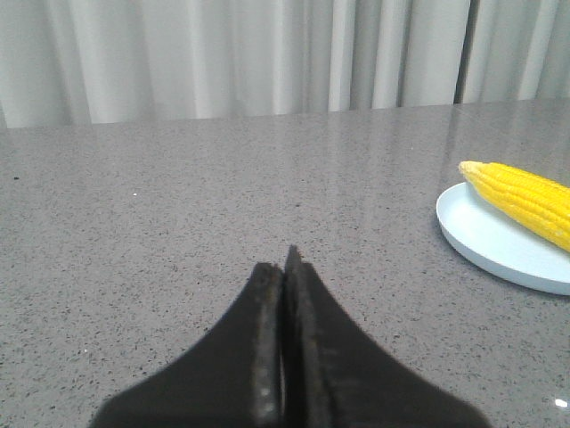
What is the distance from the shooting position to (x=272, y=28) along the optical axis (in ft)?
2.371

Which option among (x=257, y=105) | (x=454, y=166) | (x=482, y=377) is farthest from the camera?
(x=257, y=105)

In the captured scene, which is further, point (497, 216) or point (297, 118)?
point (297, 118)

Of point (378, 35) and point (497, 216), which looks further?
point (378, 35)

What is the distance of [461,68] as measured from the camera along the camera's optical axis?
82.1 cm

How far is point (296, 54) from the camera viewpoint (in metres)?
0.752

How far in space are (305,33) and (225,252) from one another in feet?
1.585

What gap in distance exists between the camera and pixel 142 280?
36.8 centimetres

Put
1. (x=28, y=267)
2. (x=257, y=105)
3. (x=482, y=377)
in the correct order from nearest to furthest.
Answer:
(x=482, y=377)
(x=28, y=267)
(x=257, y=105)

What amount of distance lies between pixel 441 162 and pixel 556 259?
8.87 inches

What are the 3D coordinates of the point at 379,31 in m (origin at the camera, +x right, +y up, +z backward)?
(0.163, 0.281, -0.761)

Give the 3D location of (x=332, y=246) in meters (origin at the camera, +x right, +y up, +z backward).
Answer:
(0.044, -0.049, -0.409)

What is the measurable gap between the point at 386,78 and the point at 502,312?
551 mm

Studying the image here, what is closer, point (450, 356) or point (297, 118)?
point (450, 356)

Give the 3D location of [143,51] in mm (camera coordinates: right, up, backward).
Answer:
(-233, 235, -723)

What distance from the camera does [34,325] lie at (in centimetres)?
32.3

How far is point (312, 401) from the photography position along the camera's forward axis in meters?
0.071

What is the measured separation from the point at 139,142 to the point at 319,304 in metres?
0.622

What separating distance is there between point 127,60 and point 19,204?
324mm

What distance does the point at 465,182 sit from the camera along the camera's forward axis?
0.481 m

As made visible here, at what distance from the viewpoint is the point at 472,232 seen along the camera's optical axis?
42.1 cm

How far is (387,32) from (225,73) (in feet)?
0.945

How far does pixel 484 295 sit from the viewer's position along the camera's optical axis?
34.7cm
